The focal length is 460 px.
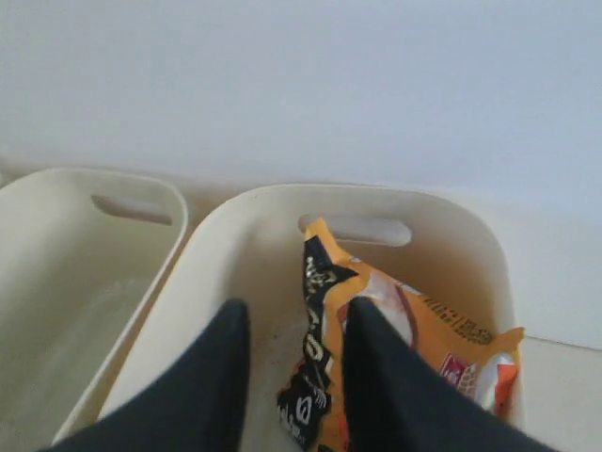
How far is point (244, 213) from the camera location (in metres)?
0.31

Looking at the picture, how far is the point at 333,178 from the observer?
0.29 metres

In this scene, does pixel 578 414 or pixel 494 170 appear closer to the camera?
pixel 494 170

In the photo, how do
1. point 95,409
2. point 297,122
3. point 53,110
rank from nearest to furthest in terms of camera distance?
1. point 95,409
2. point 297,122
3. point 53,110

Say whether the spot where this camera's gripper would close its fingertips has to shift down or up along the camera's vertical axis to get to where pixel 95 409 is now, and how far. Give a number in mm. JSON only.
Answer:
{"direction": "down", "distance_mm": 65}

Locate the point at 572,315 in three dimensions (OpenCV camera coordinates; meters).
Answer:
(0.184, 0.073, 0.316)

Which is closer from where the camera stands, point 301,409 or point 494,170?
point 494,170

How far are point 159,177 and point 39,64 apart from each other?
0.348 feet

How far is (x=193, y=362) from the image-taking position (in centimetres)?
8.4

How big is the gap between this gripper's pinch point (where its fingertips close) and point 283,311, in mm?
272

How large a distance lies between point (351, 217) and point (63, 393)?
0.28 metres

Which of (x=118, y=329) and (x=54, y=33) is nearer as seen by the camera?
(x=54, y=33)

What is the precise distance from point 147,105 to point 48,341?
0.24 m

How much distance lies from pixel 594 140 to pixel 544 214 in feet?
0.18

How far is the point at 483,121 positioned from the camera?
221mm

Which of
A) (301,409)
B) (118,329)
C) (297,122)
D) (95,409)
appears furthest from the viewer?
(118,329)

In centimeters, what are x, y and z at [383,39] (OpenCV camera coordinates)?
(3.7, -7.4, 20.5)

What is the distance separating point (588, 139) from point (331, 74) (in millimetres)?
121

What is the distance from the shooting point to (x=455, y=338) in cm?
23.0

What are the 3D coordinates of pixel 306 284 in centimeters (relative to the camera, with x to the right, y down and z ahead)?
(0.4, 4.6, 27.3)

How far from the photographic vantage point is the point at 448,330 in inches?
9.29

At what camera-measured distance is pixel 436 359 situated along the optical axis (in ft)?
0.73

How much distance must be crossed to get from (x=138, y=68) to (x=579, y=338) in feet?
1.13

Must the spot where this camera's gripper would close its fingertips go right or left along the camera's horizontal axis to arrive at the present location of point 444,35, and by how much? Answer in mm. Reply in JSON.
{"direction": "right", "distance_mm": 61}

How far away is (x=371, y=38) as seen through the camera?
0.676 feet

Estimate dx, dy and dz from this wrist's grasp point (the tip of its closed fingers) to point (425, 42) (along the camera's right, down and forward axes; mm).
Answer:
(54, -102, 79)

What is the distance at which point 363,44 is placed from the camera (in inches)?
8.25
